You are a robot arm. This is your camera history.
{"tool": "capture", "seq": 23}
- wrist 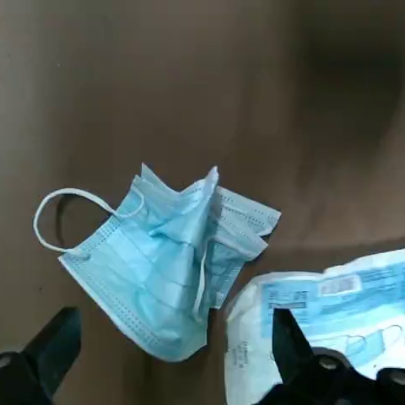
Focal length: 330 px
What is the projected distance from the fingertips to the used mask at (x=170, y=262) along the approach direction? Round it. approximately 3 centimeters
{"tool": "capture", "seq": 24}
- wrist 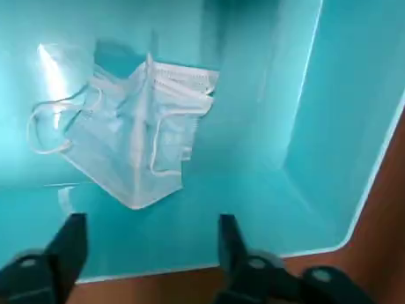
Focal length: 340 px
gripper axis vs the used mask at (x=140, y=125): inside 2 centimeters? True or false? false
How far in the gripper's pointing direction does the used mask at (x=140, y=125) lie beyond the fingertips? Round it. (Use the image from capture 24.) approximately 10 centimeters
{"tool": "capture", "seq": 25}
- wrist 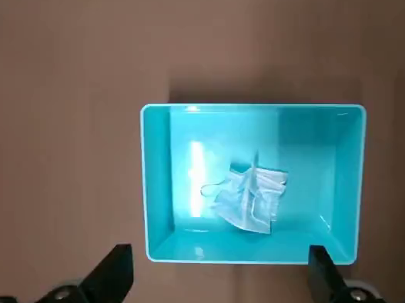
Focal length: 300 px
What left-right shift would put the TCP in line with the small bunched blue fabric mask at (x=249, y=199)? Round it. right by 2 centimeters
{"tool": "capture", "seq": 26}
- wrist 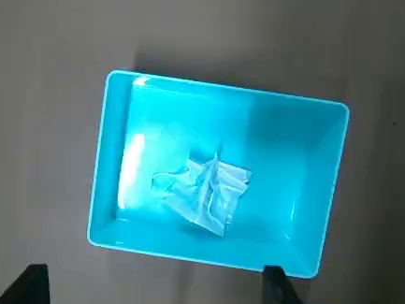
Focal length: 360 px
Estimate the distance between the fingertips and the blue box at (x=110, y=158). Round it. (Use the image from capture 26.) approximately 39 centimeters
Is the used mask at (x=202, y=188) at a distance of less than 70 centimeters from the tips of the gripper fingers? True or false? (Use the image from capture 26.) true
